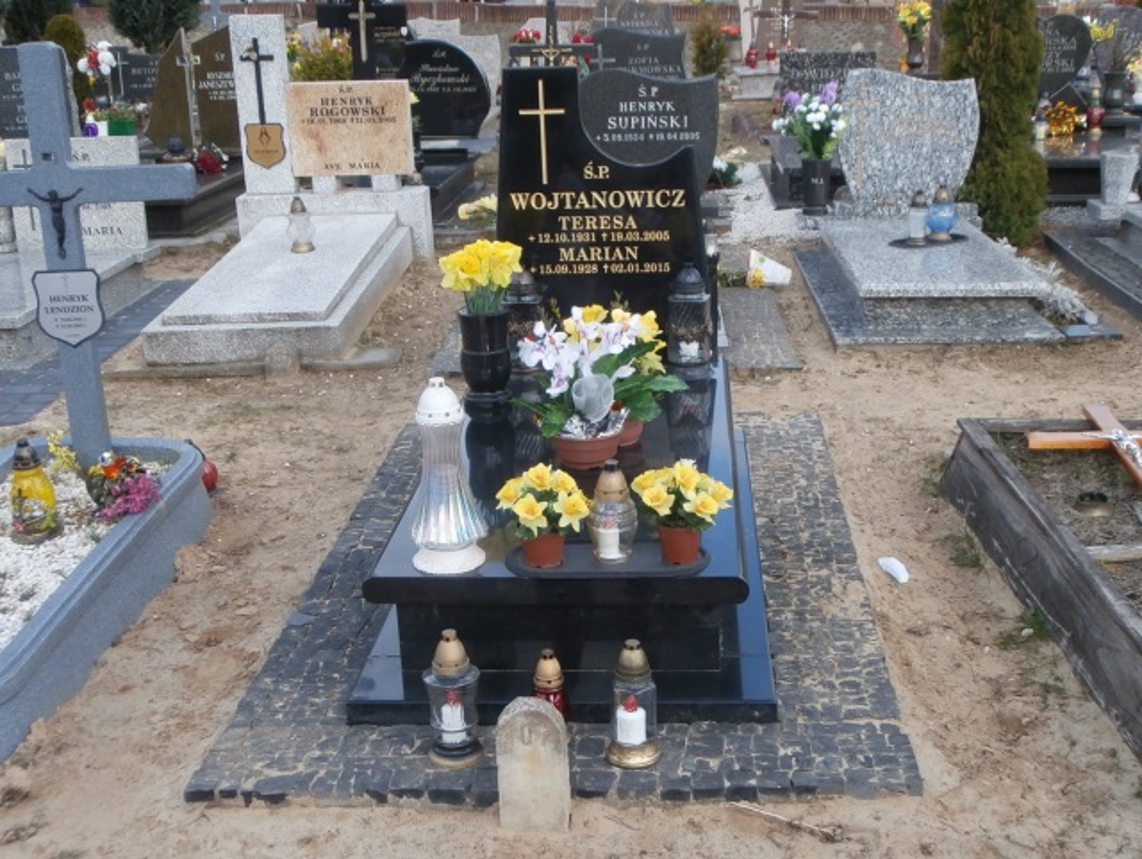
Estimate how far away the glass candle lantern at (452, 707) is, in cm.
270.4
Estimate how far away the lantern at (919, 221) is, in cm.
623.1
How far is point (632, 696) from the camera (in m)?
2.468
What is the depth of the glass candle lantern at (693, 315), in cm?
417.4
